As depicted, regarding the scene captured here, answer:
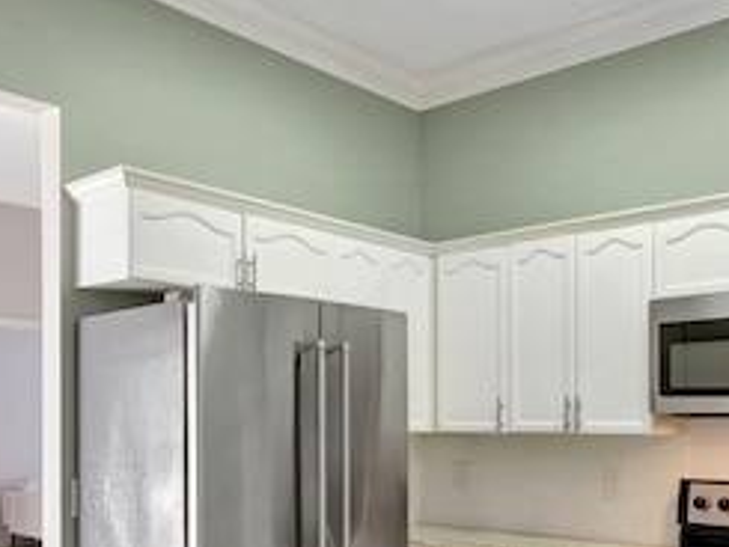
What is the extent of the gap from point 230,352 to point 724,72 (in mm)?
2153

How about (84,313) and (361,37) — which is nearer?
(84,313)

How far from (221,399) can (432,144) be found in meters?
2.24

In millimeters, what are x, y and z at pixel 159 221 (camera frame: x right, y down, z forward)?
(-628, -148, 2861)

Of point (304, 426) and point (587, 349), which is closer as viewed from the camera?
point (304, 426)

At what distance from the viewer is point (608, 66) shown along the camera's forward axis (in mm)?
3874

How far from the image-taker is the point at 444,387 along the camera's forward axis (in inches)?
150

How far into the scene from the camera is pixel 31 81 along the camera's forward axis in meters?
2.96

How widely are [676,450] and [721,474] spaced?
18 cm

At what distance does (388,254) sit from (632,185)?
981mm

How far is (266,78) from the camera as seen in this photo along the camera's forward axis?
3777 millimetres

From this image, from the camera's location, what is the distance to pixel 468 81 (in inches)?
169

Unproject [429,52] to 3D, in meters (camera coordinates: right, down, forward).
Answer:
(0.27, -0.91, 4.11)

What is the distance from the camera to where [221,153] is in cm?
354

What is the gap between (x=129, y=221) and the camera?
2.77 m

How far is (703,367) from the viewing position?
3.10 m

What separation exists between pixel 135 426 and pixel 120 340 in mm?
267

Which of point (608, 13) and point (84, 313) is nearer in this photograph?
point (84, 313)

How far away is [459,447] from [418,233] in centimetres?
103

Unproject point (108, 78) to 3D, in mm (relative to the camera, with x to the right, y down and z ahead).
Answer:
(-852, -628, 3183)

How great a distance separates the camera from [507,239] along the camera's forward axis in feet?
12.2
